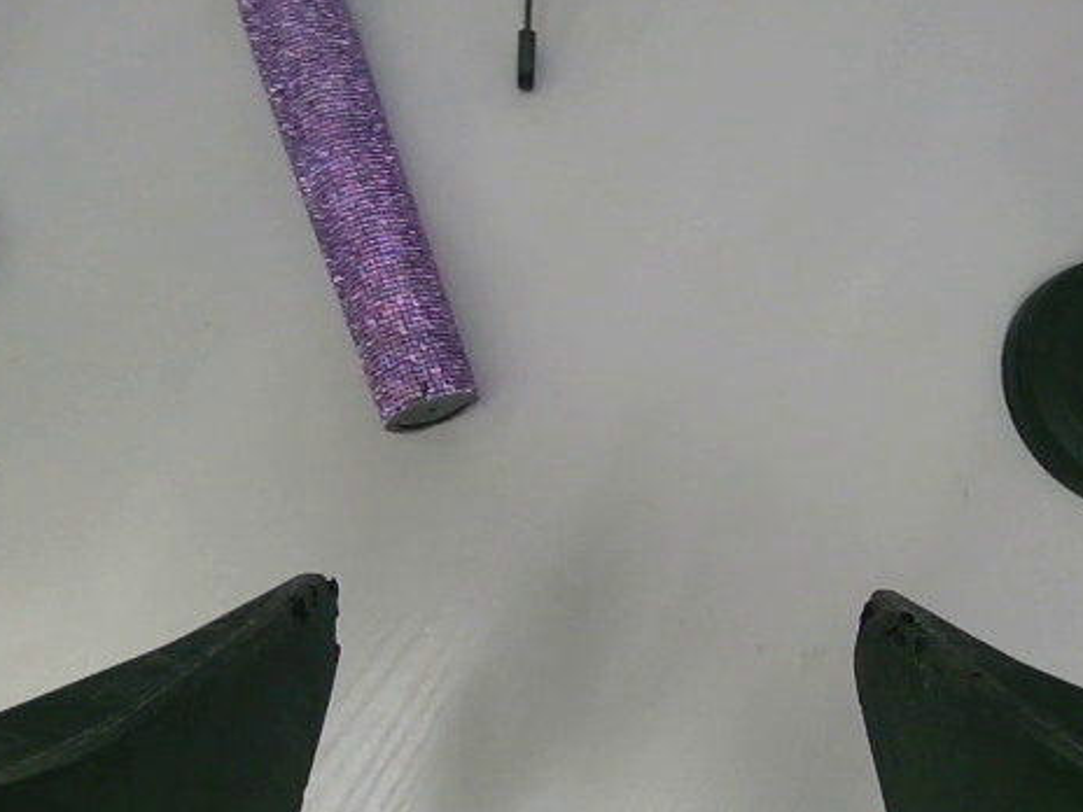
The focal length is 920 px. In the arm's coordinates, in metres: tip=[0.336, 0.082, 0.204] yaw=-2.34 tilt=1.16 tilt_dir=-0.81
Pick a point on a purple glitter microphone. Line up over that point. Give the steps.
Purple glitter microphone: at (295, 12)
Going straight down, the gripper lands at: (544, 688)
Offset right in the picture: about -0.101 m
Offset up in the picture: about 0.240 m
Picture right, in the arm's axes = (cos(yaw), sin(yaw)) = (cos(-2.34), sin(-2.34)) = (-0.696, -0.718)
Picture up, in the arm's axes = (-sin(yaw), cos(yaw)) = (0.718, -0.696)
Move = offset right * picture right + offset up * picture up = -0.101 * (-0.696, -0.718) + 0.240 * (0.718, -0.696) = (0.243, -0.095) m
Goal = tip + move = (0.336, 0.082) + (0.243, -0.095) = (0.579, -0.013) m
Length of the move = sqrt(0.243^2 + (-0.095)^2) = 0.261 m
Lined up to begin with (within 0.02 m)? 0.261 >= 0.02, so no
